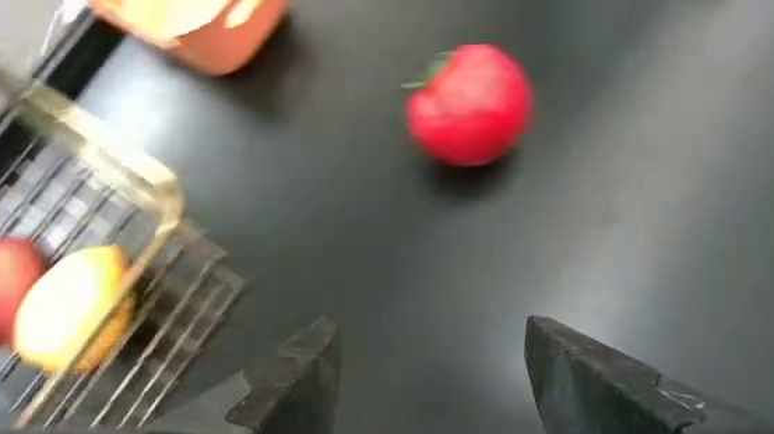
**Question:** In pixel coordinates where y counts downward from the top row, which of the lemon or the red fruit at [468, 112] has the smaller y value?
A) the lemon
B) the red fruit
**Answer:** B

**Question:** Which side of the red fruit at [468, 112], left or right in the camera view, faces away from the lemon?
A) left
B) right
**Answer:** B

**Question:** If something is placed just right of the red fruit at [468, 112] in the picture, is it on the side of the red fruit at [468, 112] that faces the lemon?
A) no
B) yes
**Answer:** A

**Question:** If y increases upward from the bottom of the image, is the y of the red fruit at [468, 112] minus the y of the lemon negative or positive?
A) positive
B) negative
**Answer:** A

